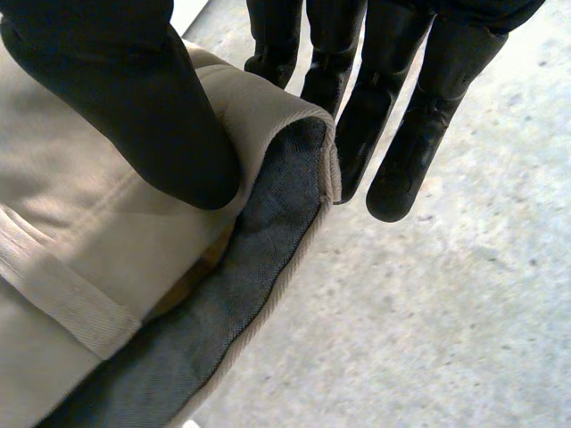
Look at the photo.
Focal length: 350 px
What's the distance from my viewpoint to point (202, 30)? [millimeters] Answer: approx. 918 mm
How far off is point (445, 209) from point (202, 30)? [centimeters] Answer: approx. 74.8 cm
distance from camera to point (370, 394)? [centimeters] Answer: approx. 61.0 cm
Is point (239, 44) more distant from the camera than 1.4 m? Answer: nope
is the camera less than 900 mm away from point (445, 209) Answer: yep
